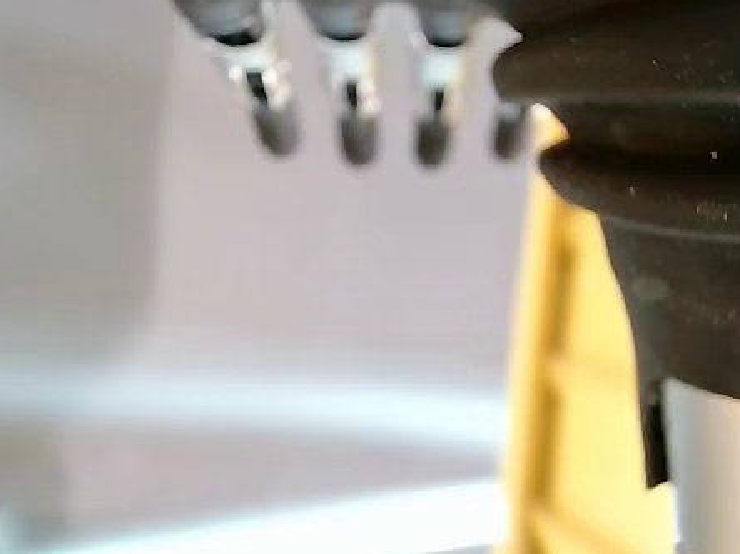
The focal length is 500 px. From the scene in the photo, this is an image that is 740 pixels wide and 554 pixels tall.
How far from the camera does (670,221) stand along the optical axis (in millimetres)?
51

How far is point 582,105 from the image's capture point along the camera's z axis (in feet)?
0.191

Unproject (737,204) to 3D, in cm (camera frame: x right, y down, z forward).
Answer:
(3.4, -0.7, 4.6)

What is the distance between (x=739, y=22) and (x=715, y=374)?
1.54 inches

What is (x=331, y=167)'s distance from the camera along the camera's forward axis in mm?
705

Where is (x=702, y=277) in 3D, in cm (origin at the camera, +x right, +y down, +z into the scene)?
(3.7, 0.0, 5.6)

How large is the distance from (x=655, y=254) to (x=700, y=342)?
0.039ft

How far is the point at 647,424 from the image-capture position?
73 millimetres

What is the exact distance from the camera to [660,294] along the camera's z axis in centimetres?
6.1

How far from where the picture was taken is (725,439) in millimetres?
63

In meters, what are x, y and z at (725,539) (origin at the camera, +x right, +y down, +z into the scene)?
(0.048, 0.035, 0.069)

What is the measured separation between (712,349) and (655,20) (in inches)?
1.47

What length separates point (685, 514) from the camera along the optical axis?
0.072 m

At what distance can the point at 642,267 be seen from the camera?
6.1 cm

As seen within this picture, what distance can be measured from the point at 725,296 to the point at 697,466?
0.026 metres

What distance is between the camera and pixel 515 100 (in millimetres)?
70
